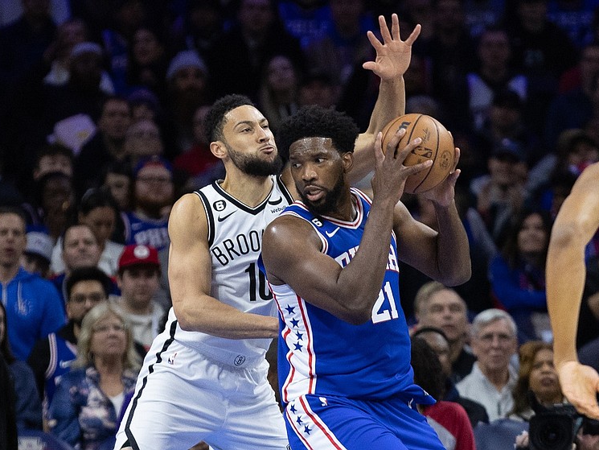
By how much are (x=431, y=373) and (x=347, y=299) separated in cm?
345

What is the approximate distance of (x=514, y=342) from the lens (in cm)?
1600

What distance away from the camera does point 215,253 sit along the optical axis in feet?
36.8

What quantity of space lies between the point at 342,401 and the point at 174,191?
10.8 metres

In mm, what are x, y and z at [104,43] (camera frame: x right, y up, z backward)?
(-2259, 2109, -24038)

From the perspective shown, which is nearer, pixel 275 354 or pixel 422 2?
pixel 275 354

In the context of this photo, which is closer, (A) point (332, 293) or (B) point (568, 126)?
(A) point (332, 293)

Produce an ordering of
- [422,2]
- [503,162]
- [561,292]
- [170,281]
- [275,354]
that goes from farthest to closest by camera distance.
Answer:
1. [422,2]
2. [503,162]
3. [275,354]
4. [170,281]
5. [561,292]

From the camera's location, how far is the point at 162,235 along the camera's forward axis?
62.1ft

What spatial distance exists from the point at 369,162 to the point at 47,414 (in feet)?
14.8

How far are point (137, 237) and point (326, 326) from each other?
10.1 m

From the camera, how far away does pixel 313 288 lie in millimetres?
8582

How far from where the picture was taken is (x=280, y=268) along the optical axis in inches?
347

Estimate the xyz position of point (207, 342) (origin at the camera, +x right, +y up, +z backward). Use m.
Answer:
(-0.50, -0.64, -11.26)

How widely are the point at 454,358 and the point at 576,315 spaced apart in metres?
9.02

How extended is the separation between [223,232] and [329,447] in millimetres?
2956

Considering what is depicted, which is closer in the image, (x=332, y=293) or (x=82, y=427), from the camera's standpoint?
(x=332, y=293)

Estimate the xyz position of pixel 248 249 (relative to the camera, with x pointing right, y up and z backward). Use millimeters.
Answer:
(-280, -136, -11272)

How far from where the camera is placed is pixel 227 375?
11295 millimetres

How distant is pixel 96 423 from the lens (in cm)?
1406

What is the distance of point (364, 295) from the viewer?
8378mm

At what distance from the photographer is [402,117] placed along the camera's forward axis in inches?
359

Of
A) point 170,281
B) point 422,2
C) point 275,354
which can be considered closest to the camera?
point 170,281
